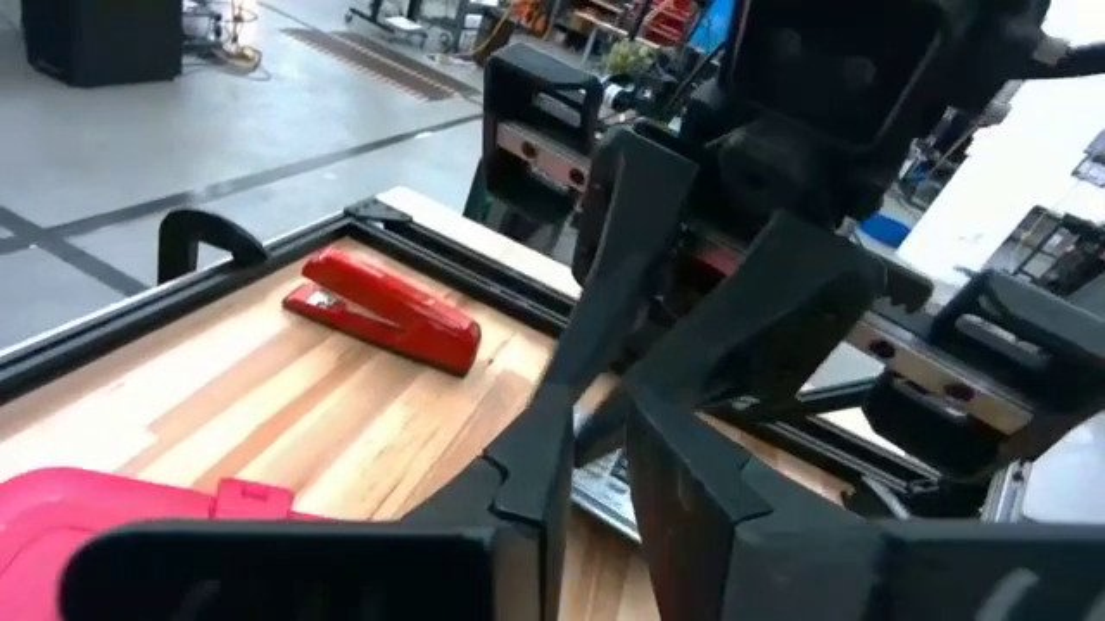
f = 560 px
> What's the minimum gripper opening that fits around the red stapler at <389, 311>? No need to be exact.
Roughly 0.07m.
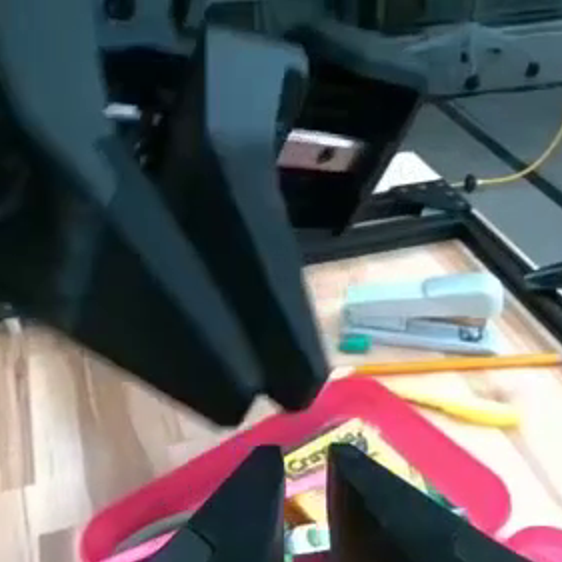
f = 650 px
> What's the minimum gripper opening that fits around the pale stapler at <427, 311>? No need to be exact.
Roughly 0.05m.
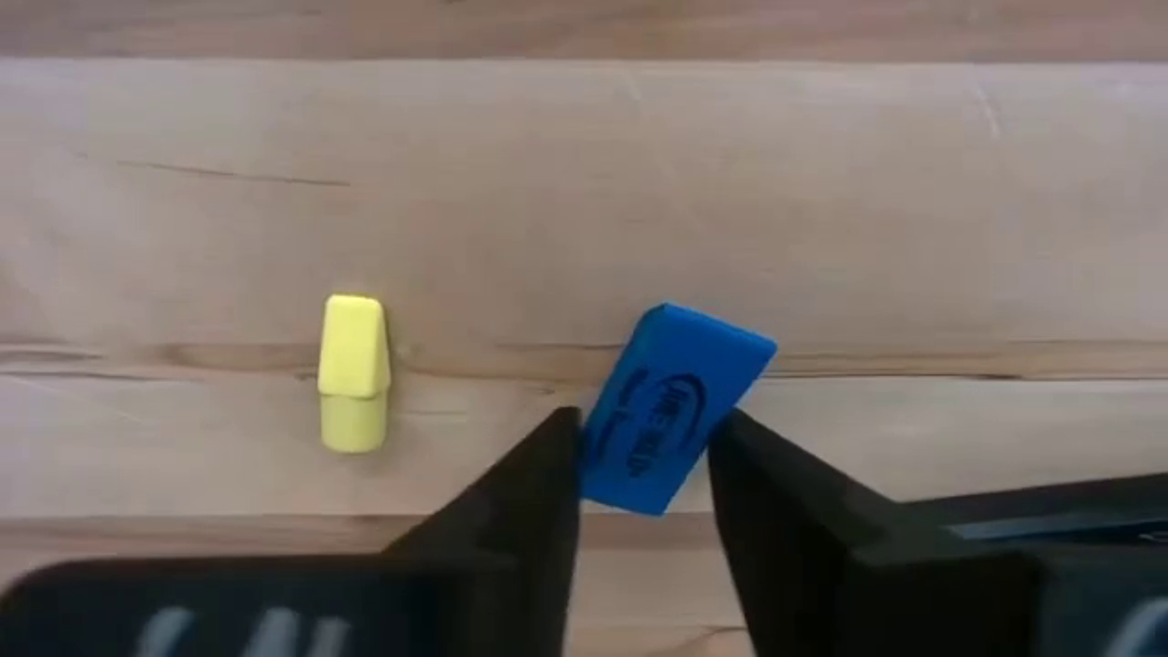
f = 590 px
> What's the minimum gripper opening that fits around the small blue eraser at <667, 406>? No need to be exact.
Roughly 0.02m.
